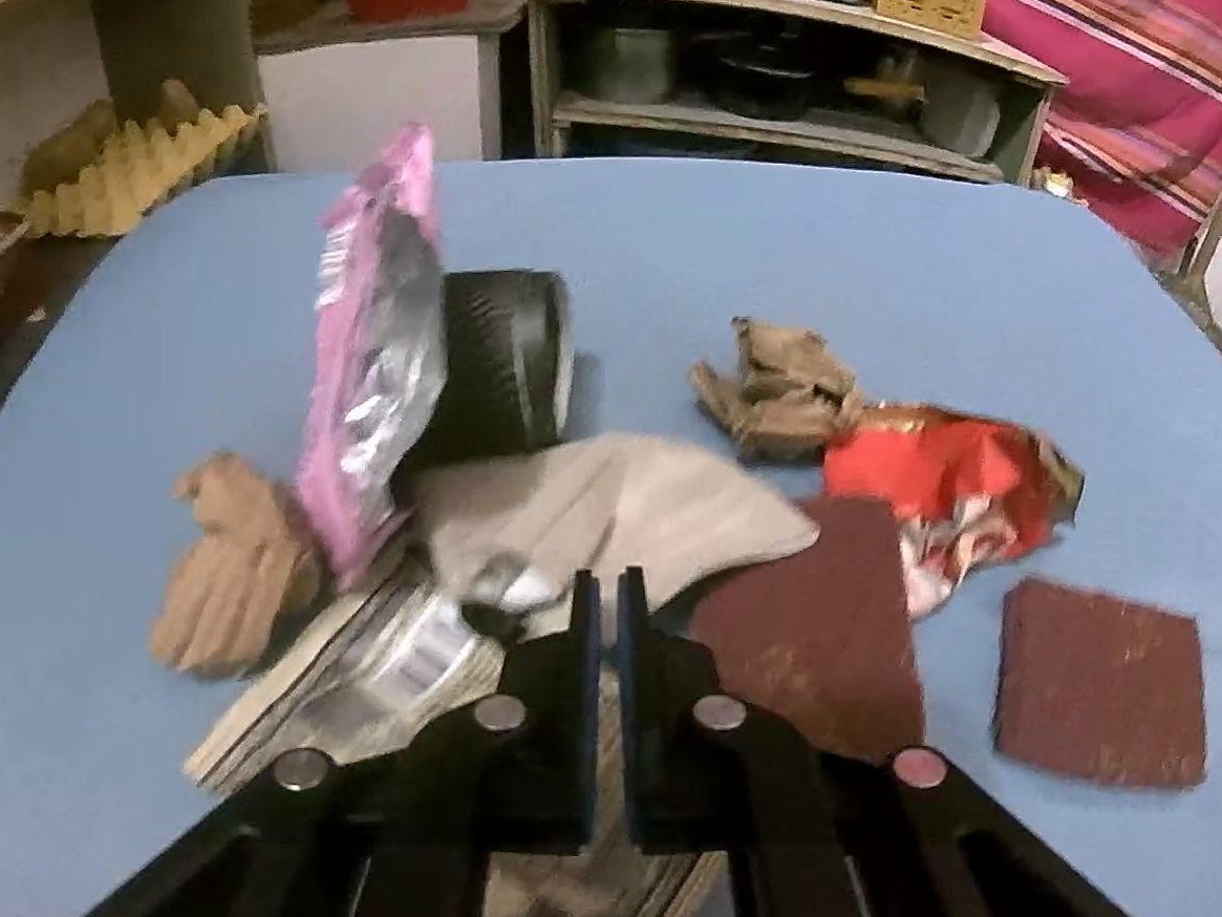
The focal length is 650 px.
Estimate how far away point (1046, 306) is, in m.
0.29
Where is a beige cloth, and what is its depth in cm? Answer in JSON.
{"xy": [623, 516], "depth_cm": 16.2}
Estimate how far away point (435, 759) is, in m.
0.07
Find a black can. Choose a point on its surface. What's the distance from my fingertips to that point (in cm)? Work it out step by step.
Where the fingertips would meet: pixel (601, 586), depth ~ 13.1 cm
Black can: pixel (508, 369), depth ~ 17.9 cm
Forward = object depth - fingertip depth = 17.9 - 13.1 = 4.8 cm
Right of the fingertips ~ -2.6 cm
Down from the fingertips ~ -4.8 cm
Total distance = sqrt(forward**2 + right**2 + down**2) = sqrt(4.8**2 + (-2.6)**2 + (-4.8)**2) = 7.3 cm
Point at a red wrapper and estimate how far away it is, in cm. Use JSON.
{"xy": [948, 474], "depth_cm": 17.1}
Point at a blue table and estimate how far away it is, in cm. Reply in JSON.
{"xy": [917, 275], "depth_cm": 30.0}
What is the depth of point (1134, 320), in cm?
29.1
